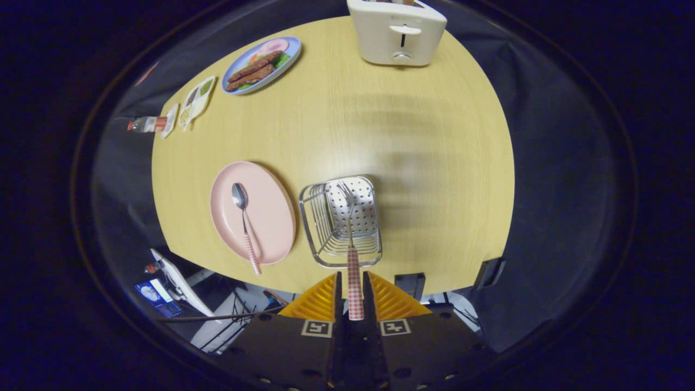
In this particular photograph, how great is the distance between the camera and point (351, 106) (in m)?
0.244

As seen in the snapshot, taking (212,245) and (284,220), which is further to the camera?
(212,245)

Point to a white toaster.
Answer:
[397, 31]

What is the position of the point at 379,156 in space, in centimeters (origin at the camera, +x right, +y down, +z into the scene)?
(4.0, -7.3, 25.2)

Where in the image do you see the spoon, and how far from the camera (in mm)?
[244, 220], 290 mm

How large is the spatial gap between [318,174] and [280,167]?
0.224 ft

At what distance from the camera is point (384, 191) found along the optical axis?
0.259 meters

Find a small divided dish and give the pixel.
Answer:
(196,101)

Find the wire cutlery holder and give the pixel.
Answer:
[341, 220]

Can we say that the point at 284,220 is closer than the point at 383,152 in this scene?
No

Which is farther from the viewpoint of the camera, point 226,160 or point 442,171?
point 226,160

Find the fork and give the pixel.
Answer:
[352,239]

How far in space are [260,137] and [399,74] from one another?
11.08 inches

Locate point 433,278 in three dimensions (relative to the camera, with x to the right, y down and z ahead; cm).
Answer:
(15.4, 17.5, 27.6)

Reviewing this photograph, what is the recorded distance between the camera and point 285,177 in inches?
10.73

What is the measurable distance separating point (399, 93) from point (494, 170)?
0.743ft

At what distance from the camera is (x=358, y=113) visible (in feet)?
0.804

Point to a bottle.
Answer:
[145, 125]

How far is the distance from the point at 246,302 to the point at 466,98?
2447 millimetres

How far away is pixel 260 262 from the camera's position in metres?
0.288

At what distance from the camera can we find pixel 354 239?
27.7 centimetres

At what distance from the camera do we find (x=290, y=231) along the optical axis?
280 millimetres

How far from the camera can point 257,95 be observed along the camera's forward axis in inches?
9.86
